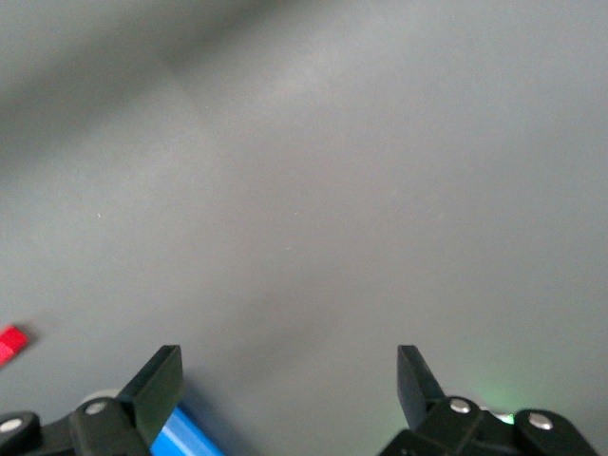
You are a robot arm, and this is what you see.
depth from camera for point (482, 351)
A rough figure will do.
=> The depth is 0.65 m.
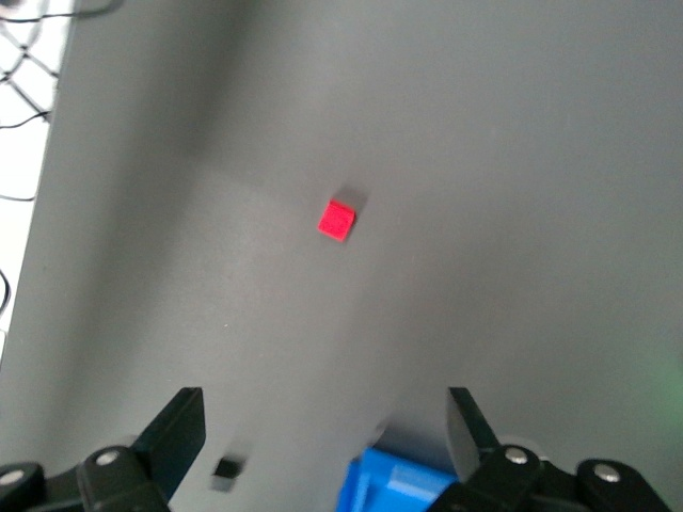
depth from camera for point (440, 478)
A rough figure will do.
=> The depth is 0.65 m.
